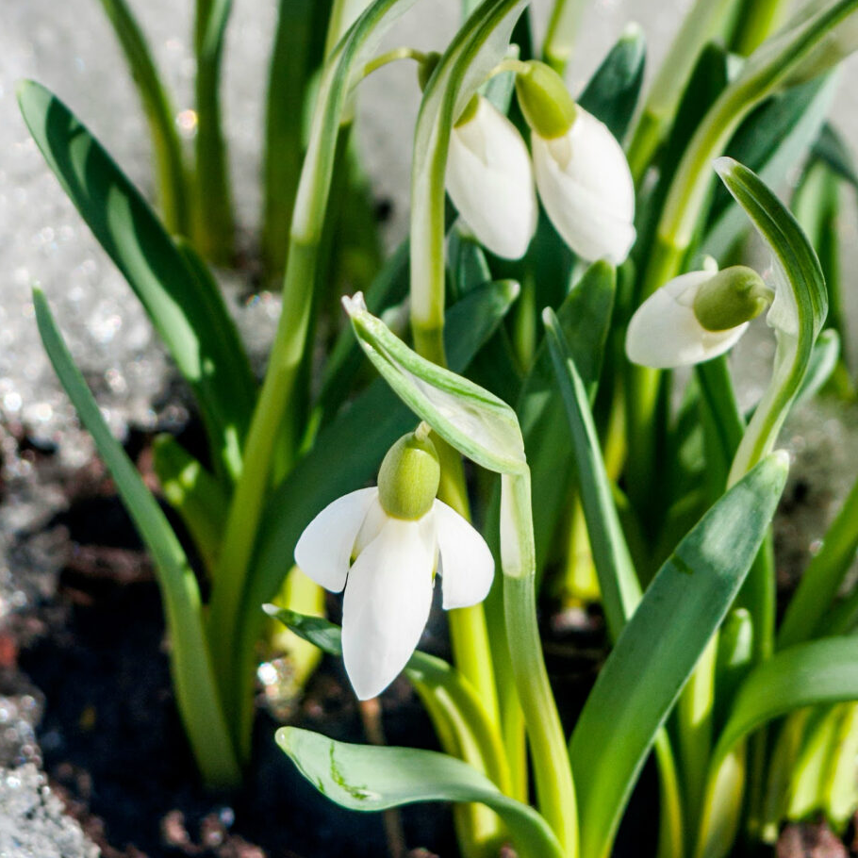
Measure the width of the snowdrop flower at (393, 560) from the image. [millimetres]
16 millimetres.
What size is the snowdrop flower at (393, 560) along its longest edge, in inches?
1 inch.
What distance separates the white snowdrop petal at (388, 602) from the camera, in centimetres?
20 centimetres.
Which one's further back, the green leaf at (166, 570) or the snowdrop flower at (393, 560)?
The green leaf.
